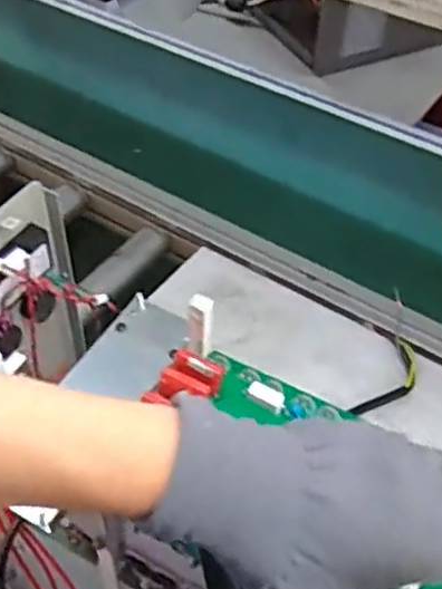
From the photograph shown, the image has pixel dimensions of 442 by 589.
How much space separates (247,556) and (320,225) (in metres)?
0.787

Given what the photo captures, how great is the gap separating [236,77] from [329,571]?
1.111 meters

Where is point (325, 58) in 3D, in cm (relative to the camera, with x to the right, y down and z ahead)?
(16.9, -38.4, 119.3)

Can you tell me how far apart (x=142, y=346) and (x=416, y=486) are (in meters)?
0.259

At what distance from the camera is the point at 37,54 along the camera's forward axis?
1.342 m

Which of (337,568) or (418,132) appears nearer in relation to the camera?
(337,568)

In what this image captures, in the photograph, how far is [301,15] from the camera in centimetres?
129.6

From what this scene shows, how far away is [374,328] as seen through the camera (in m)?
0.847

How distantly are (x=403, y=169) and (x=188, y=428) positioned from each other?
40.85 inches

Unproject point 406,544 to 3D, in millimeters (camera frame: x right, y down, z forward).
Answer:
(74, 100, 296)

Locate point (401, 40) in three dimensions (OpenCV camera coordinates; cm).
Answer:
(29.4, -41.5, 120.1)

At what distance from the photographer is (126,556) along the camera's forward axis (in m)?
0.494

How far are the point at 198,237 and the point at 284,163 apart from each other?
0.413 meters

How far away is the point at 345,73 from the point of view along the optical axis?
122.2cm

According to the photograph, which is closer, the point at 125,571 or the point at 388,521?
the point at 388,521

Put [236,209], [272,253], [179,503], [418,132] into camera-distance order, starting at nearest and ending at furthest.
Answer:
[179,503], [272,253], [236,209], [418,132]

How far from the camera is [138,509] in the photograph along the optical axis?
0.939ft

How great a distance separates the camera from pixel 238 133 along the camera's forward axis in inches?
52.45

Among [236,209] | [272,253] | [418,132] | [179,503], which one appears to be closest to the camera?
[179,503]

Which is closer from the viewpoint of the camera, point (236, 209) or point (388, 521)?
point (388, 521)

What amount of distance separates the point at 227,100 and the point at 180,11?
0.182 metres

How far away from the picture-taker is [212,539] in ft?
0.949

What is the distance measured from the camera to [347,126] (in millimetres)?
1262
